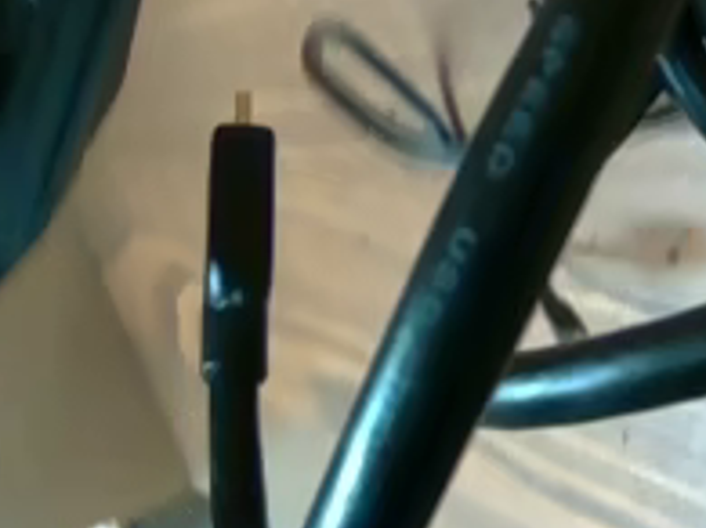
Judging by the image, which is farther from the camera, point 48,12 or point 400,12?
point 400,12

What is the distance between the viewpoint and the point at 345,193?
1.567ft

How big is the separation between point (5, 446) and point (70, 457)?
51mm

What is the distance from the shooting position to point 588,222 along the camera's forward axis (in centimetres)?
36.0

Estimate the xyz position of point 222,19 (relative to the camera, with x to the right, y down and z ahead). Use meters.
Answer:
(-0.055, -0.103, 0.491)

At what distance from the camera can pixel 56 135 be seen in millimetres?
147

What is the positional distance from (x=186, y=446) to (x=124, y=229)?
215 millimetres

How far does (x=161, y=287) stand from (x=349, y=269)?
10.40 inches

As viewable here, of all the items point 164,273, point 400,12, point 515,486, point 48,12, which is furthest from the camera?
point 164,273

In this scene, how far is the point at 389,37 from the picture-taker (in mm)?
396

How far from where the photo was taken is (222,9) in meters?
0.487

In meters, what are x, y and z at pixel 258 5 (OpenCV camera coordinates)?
(-0.038, -0.102, 0.459)

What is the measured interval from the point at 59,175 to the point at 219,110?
0.395 m

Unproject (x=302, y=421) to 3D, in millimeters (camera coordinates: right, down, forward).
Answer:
(-29, 86, 645)

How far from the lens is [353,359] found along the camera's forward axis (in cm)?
54.9

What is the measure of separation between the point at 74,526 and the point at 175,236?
29.3 centimetres

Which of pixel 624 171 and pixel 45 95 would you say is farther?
pixel 624 171

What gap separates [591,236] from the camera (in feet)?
1.186

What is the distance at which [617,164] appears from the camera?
337 mm

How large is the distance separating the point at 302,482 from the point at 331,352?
157mm

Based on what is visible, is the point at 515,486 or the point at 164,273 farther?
the point at 164,273

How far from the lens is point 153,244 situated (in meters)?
0.709

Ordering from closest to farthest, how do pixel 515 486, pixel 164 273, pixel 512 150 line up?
1. pixel 512 150
2. pixel 515 486
3. pixel 164 273
